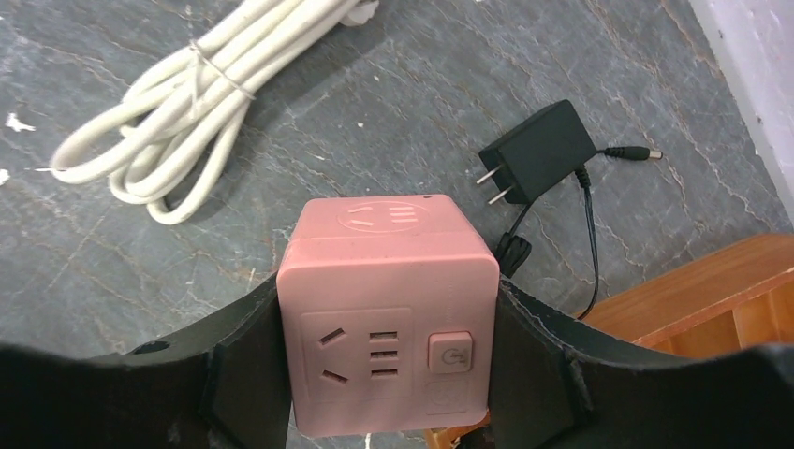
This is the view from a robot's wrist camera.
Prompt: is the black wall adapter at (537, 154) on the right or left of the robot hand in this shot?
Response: right

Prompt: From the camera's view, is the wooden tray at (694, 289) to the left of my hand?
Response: No.

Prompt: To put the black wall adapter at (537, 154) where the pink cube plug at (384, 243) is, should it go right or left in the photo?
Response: left

